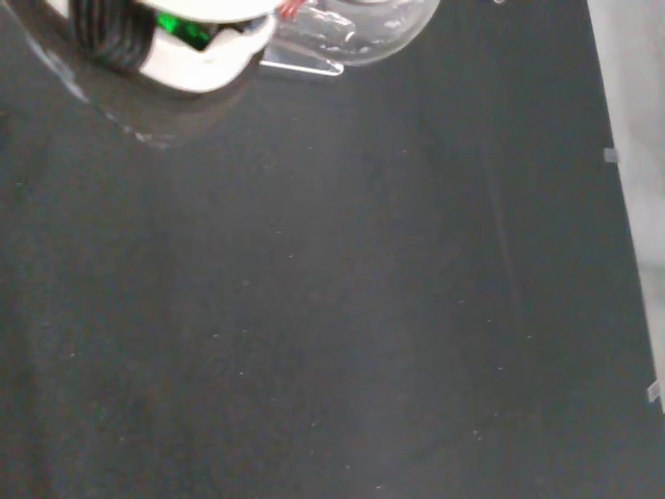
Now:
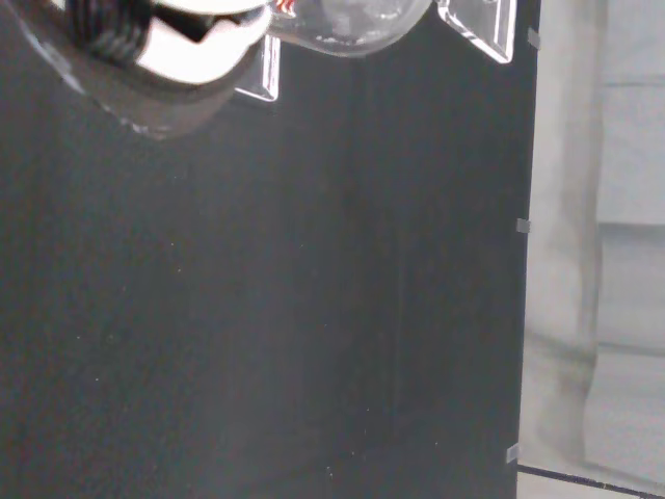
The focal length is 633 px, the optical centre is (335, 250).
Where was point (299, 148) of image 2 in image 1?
[373, 116]
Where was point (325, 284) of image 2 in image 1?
[429, 247]
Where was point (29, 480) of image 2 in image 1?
[201, 482]
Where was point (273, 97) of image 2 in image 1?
[339, 70]
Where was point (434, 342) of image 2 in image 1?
[549, 289]
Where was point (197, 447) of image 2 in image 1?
[347, 428]
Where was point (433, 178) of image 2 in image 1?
[509, 122]
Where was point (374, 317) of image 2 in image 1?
[484, 273]
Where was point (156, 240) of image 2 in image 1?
[263, 230]
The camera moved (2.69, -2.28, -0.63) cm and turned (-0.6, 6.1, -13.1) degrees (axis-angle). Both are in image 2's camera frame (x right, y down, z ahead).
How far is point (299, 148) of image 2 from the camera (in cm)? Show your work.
Same point in image 1: (373, 116)
Lens distortion: small
With the camera's turn undone = (373, 116) rotated by (0.6, -6.1, 13.1) degrees = (336, 114)
Parallax in x = 336 - 299 = 37 px
Pixels from centre = 336 - 335 = 1 px
Depth = (focal length * move right - pixels from centre * move ahead) / parallax = (633 * 2.69 - 1 * (-0.63)) / 37 = (1702.77 - (-0.63)) / 37 = 1703.4 / 37 = 46.0 cm
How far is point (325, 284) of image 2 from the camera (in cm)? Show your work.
Same point in image 1: (429, 247)
Lens distortion: small
With the camera's turn undone = (429, 247) rotated by (0.6, -6.1, 13.1) degrees = (361, 254)
Parallax in x = 361 - 325 = 36 px
Pixels from centre = 361 - 335 = 26 px
Depth = (focal length * move right - pixels from centre * move ahead) / parallax = (633 * 2.69 - 26 * (-0.63)) / 36 = (1702.77 - (-16.38)) / 36 = 1719.15 / 36 = 47.8 cm
